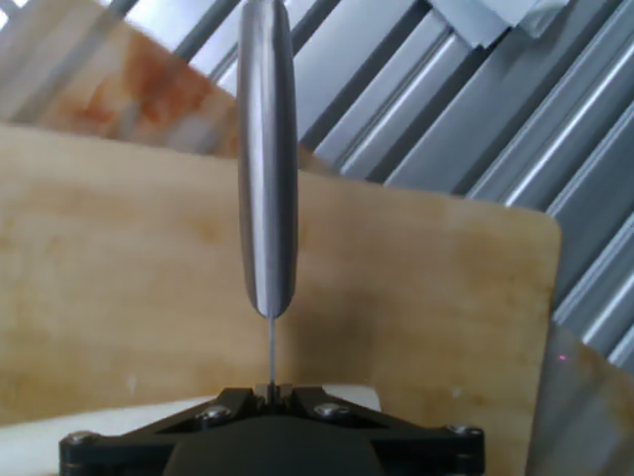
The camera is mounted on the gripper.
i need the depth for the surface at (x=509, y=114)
33.0 cm
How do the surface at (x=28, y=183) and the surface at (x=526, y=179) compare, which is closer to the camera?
The surface at (x=28, y=183)
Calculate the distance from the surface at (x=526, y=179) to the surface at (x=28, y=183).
25.5 cm
